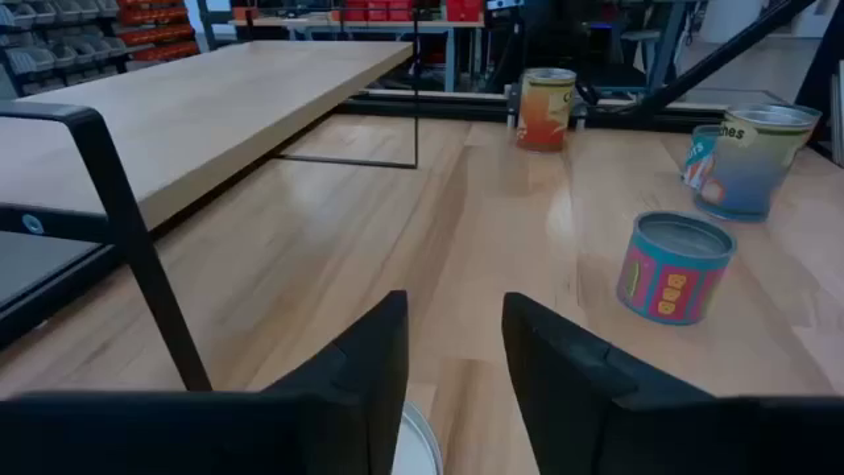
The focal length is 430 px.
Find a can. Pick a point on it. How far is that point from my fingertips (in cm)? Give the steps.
Where the fingertips would meet: at (464, 316), depth ≈ 11.0 cm
Can: at (681, 248), depth ≈ 29.6 cm
Ahead = object depth − fingertip depth = 29.6 − 11.0 = 18.6 cm
Right of the fingertips ≈ 16.9 cm
Down from the fingertips ≈ -1.4 cm
Distance = √(ahead² + right² + down²) = √(18.6² + 16.9² + (-1.4)²) = 25.2 cm
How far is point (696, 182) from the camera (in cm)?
48.5
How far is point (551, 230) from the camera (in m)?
0.413
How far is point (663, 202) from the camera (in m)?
0.460
